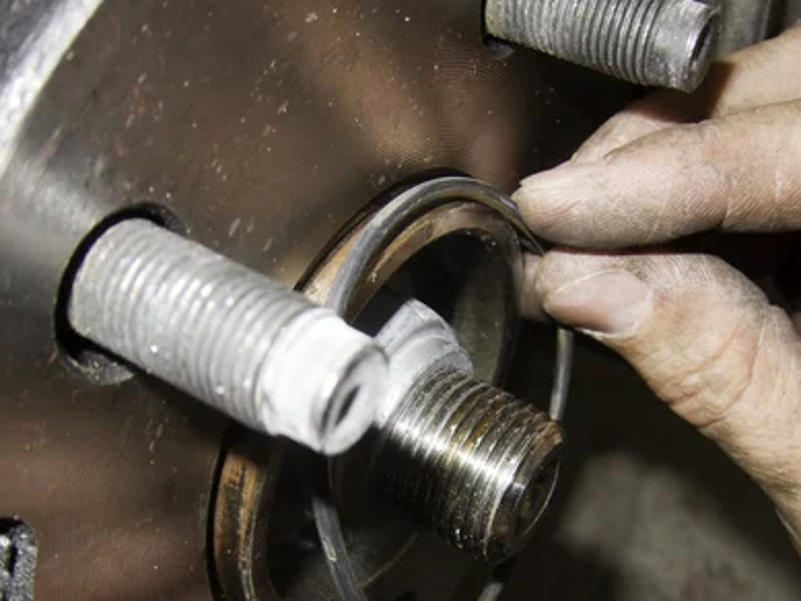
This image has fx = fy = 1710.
Between the shiny bolt end seen at 470,464 and the lug bolt seen at 229,336, the distance is 2.3 inches.
To grasp the lug bolt seen at 229,336, the gripper must open about 0.6 inches.
The shiny bolt end seen at 470,464 is roughly 0.9 inches across.
Along the camera's viewing axis, the lug bolt seen at 229,336 is 7.7 inches out.
